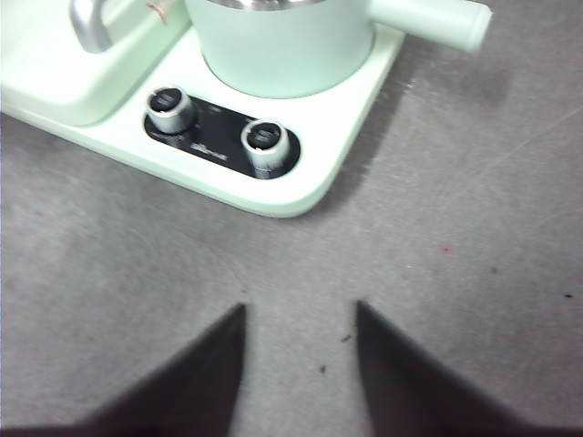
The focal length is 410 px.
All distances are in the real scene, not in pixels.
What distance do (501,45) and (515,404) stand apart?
34.3 centimetres

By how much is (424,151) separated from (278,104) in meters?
0.14

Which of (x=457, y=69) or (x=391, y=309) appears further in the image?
(x=457, y=69)

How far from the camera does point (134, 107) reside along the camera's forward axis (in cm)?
33.9

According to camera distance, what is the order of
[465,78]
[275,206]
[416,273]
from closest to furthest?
1. [275,206]
2. [416,273]
3. [465,78]

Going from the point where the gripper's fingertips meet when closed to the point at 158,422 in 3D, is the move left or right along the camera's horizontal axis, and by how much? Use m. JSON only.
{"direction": "left", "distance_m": 0.024}

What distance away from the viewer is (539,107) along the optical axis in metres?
0.38

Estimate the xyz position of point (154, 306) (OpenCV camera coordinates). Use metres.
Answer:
(-0.111, 0.069, 0.317)

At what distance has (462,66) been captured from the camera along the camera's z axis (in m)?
0.41

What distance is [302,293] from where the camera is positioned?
314mm

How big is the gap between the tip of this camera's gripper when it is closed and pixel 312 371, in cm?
18.2

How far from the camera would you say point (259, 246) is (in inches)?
13.21

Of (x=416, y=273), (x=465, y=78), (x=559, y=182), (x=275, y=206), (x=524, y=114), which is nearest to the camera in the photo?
(x=275, y=206)

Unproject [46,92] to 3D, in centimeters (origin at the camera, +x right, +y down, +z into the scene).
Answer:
(-19.2, -9.5, 31.4)

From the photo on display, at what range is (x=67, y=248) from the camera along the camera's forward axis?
346 mm

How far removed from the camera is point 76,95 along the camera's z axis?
311 mm

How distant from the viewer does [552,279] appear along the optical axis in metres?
0.31

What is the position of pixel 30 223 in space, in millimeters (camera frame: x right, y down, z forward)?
(-234, 5, 360)

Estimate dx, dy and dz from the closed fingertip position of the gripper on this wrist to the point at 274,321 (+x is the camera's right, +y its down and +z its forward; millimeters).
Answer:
(-19, 48, 183)

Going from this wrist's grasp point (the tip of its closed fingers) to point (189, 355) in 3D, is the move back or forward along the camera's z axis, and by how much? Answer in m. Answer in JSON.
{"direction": "back", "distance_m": 0.034}

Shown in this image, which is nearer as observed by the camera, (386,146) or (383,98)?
(386,146)

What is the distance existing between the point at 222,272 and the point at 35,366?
0.15m

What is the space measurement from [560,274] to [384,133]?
0.18 meters

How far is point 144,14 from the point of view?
1.127 ft

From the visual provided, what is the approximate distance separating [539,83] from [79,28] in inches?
15.98

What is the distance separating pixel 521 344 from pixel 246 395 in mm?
194

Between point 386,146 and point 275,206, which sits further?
point 386,146
